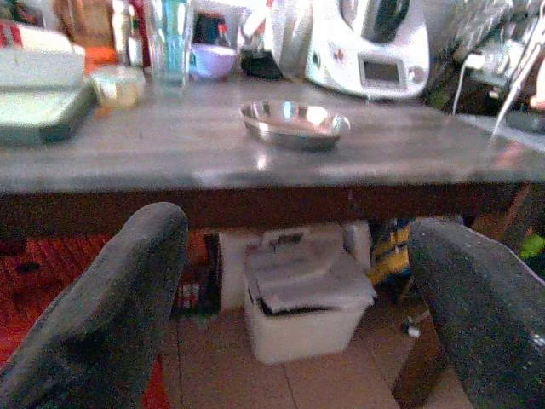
Query: Is the point at (x=48, y=164) in front of the point at (x=90, y=94), as seen from the camera?
Result: Yep.
Query: Is the point at (x=245, y=321) in front of the point at (x=364, y=103), as seen from the camera?
Result: Nope.
Query: Is the point at (x=272, y=346) in front of the point at (x=517, y=336), as seen from the camera?
Result: Nope.
Query: Any idea how far the point at (x=245, y=321) is from the point at (x=364, y=103), in cm? Round it. Just the number.
Result: 71
Query: The point at (x=159, y=312) is how far from the camera, in cm? Round it. Just the number.
Result: 8
Query: Determine the distance from the point at (x=90, y=94) to the point at (x=272, y=346). Answer in cm. Round it. Just the number.
Result: 75
Query: Estimate how far the point at (x=48, y=164) lies from the point at (x=517, y=336) in the physical scene. Answer in cm. Round it. Just the number.
Result: 39
